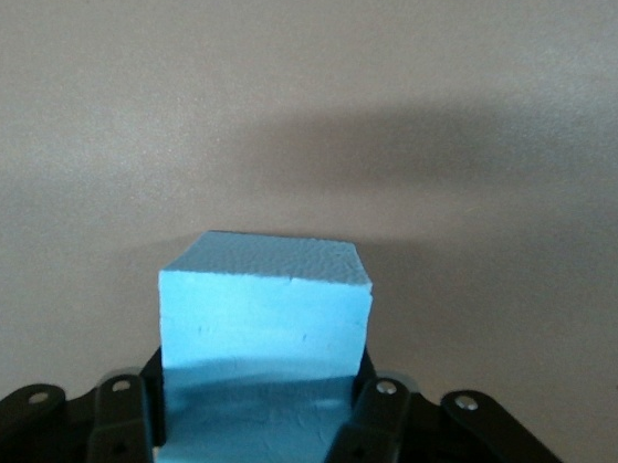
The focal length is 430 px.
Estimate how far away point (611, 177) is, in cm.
16.1
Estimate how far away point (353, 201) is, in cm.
16.5
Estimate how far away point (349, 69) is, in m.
0.160
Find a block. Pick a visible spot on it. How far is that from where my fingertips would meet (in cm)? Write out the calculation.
Where the fingertips would meet: at (266, 364), depth ~ 16.4 cm
Block: at (263, 314), depth ~ 10.7 cm
Ahead = object depth - fingertip depth = 10.7 - 16.4 = -5.7 cm
Right of the fingertips ~ 0.3 cm
Down from the fingertips ~ -3.4 cm
Distance = sqrt(ahead**2 + right**2 + down**2) = sqrt((-5.7)**2 + 0.3**2 + (-3.4)**2) = 6.6 cm
